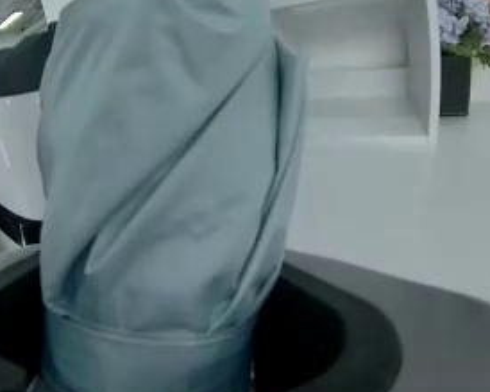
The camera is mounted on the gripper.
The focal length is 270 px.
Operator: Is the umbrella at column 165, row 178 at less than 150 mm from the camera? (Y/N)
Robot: Y.
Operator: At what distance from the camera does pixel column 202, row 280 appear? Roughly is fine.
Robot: About 7 cm.
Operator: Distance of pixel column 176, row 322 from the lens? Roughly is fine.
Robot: About 8 cm.
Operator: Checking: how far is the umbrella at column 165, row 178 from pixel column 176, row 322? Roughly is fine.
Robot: About 4 cm.
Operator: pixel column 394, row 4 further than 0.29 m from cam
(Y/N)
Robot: Y.
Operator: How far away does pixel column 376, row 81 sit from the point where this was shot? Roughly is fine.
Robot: About 59 cm.
